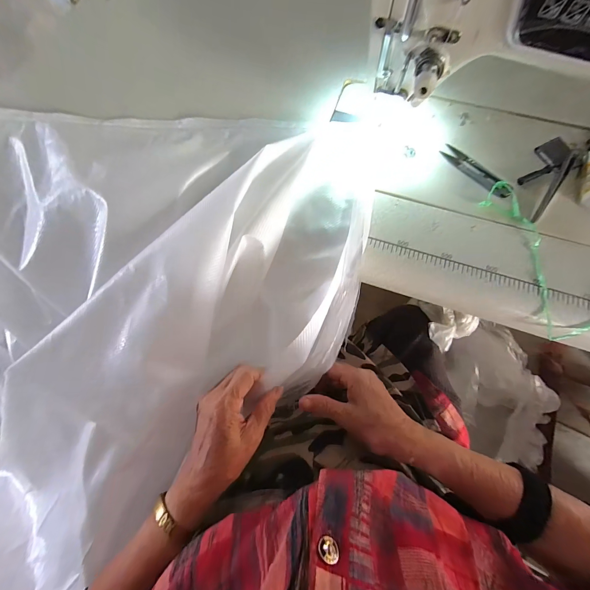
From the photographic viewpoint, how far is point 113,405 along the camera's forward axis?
28.8cm

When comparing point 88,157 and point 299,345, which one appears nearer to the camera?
point 299,345

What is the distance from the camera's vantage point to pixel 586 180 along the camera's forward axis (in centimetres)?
33.3

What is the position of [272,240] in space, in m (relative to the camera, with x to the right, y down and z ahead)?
(-0.026, -0.063, 0.330)

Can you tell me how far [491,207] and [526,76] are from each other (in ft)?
0.74

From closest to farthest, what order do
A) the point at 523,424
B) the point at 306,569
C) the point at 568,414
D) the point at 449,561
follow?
the point at 306,569, the point at 449,561, the point at 523,424, the point at 568,414

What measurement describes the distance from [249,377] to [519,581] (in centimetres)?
24.7

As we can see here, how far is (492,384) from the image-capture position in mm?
757

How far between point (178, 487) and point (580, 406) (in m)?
1.02

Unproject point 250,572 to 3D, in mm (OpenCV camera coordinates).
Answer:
(-31, 191, 197)

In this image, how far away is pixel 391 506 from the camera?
0.23m

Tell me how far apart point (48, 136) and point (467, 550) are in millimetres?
626

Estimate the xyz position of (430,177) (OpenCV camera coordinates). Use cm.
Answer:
(17.0, -14.7, 35.9)

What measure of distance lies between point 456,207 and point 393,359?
25.1 cm

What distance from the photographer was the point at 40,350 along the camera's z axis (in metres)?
0.30

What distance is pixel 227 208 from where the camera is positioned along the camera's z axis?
31.0 cm

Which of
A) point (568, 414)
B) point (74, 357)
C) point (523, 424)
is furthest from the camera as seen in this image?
point (568, 414)

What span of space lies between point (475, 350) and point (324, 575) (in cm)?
78.6

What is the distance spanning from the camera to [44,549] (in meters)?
0.33

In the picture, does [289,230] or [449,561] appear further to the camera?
[289,230]

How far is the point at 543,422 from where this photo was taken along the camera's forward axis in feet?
2.41

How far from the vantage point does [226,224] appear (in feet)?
1.01

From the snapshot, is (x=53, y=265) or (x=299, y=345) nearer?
(x=299, y=345)
